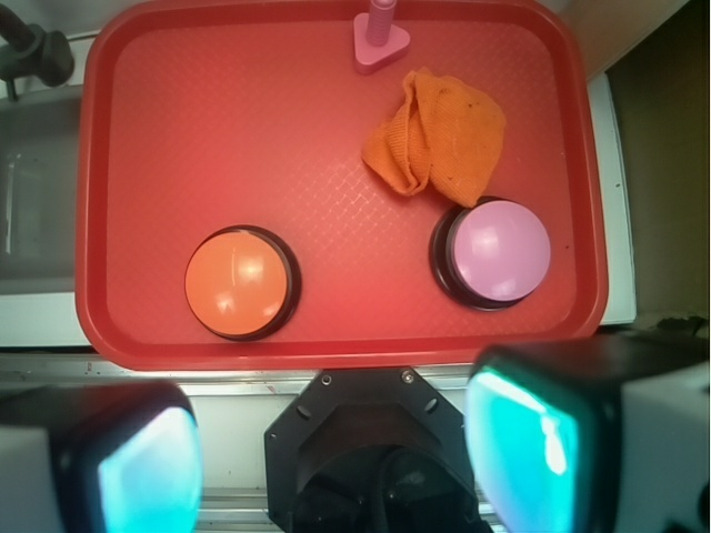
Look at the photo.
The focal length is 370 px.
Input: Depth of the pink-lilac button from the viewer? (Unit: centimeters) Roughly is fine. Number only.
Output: 25
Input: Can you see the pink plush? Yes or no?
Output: No.
